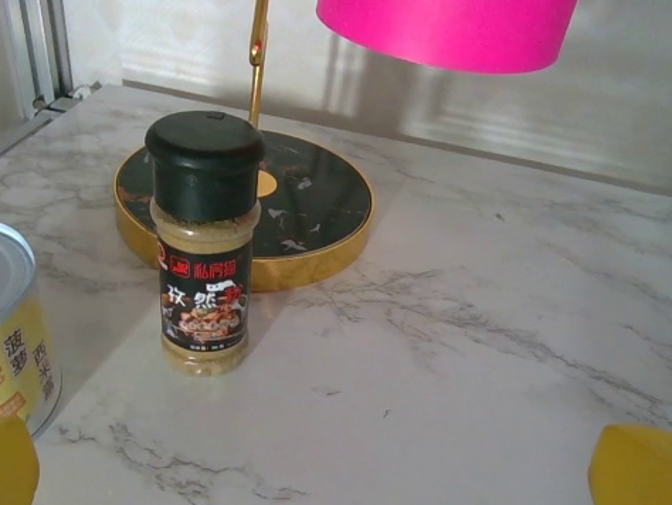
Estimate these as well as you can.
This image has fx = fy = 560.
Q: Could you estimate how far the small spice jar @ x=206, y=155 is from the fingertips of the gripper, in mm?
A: approx 113 mm
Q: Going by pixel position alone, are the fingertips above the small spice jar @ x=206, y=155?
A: no
